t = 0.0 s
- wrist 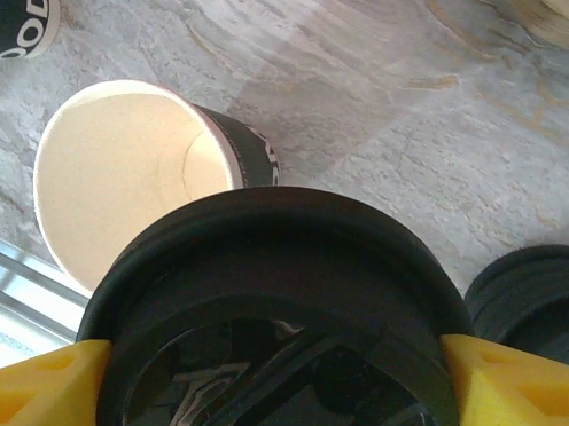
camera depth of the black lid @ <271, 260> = 7.9 cm.
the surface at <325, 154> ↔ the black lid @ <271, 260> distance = 18.2 cm.
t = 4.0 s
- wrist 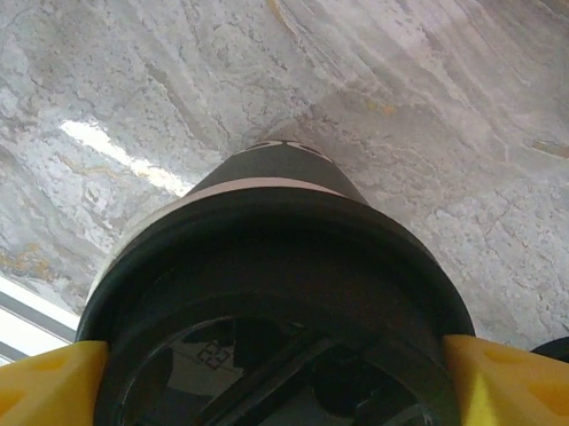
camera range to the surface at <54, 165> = 20.4 cm.
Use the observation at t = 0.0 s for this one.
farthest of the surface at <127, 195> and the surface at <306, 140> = The surface at <306, 140>.
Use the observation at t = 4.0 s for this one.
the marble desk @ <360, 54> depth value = 18.4 cm.
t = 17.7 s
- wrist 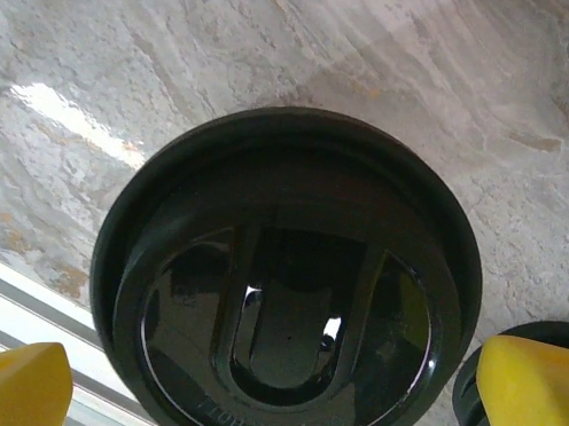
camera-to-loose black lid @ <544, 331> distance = 23.4 cm.
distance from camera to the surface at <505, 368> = 8.8 cm.
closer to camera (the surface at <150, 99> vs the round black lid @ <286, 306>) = The round black lid @ <286, 306>.
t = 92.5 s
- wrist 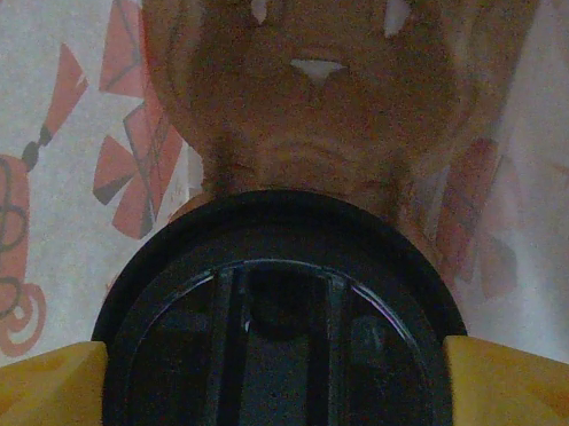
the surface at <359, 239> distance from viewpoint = 9.2 cm.
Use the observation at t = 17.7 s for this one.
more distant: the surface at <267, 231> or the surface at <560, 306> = The surface at <560, 306>.
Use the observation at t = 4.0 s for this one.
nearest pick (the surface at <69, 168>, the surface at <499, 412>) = The surface at <499, 412>.
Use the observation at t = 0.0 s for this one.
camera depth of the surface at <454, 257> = 24.5 cm.
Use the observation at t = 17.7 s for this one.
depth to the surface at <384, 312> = 8.9 cm.
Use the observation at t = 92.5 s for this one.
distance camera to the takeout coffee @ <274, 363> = 8.6 cm.
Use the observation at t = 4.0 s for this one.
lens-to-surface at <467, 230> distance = 21.0 cm.
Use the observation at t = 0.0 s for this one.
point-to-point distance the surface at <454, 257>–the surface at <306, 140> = 10.3 cm.
